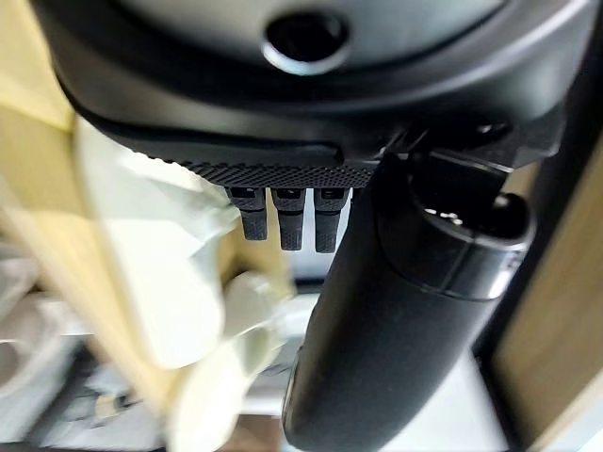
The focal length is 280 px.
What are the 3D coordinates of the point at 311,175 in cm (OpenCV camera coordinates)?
(-0.1, -1.7, 7.9)

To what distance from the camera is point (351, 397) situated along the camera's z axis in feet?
0.245

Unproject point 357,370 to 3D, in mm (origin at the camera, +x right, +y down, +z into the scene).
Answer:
(11, 32, 70)

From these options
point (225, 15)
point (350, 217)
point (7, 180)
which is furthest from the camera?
point (7, 180)

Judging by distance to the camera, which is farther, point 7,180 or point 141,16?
point 7,180

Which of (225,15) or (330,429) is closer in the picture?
(225,15)

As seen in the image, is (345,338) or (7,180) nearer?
(345,338)

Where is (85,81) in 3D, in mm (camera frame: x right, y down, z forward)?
(-39, -27, 48)

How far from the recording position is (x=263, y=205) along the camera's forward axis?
164 mm

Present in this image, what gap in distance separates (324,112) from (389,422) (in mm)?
80

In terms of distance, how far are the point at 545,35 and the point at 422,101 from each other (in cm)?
1.7

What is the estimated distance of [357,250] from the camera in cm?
6.2

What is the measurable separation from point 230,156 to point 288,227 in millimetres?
112

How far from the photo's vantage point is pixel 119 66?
4.5 centimetres

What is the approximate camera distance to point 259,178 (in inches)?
3.27

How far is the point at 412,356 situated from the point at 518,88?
55mm

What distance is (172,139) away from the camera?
0.186 ft

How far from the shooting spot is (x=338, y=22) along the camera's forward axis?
0.040 metres

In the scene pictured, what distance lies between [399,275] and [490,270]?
0.015 m

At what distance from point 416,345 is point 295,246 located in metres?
0.134

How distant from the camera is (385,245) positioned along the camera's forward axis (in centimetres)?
5.5

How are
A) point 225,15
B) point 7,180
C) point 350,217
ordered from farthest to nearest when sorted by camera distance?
point 7,180
point 350,217
point 225,15

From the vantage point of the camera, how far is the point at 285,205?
15.1cm
